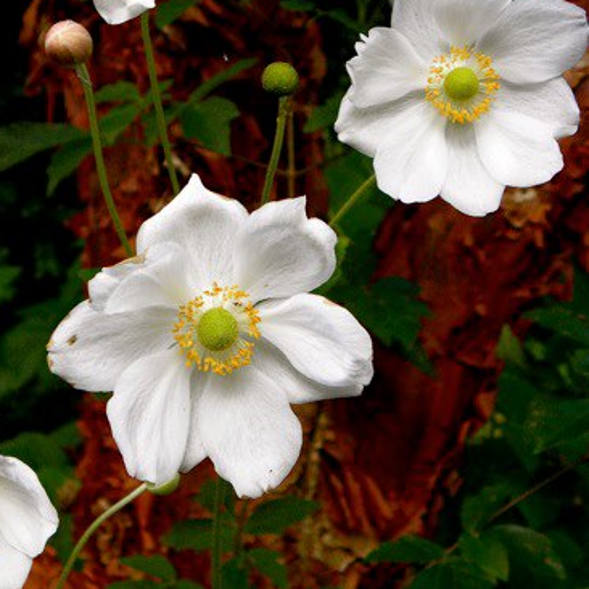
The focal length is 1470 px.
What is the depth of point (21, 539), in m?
0.37
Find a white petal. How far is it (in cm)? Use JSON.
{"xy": [152, 417], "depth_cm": 35.3}
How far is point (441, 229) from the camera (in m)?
0.51
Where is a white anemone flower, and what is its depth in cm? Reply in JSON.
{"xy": [216, 340], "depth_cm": 35.3}
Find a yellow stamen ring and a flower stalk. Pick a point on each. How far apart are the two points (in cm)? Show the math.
Yellow stamen ring: at (218, 330), depth ≈ 35.4 cm
Flower stalk: at (100, 156), depth ≈ 37.2 cm
Gap across the image ≈ 5.2 cm
Depth gap = 37.2 - 35.4 = 1.8 cm
Total distance = √(gap across the image² + depth gap²) = √(5.2² + 1.8²) = 5.5 cm
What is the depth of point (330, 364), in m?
0.35
